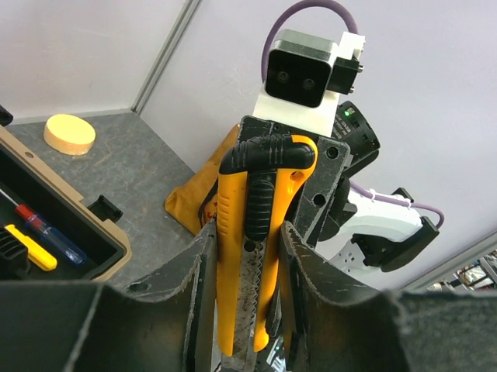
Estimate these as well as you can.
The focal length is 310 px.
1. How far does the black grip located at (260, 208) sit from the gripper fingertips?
2.9 centimetres
